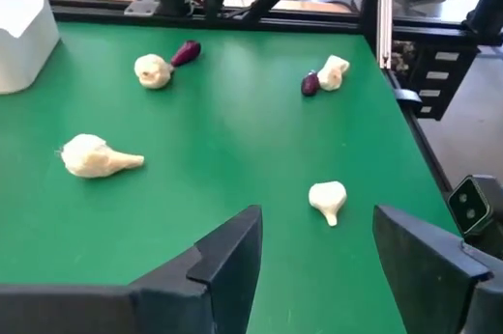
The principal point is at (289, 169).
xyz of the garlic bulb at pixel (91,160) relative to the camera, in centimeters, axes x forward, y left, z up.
[29.8, 18.9, 0.9]

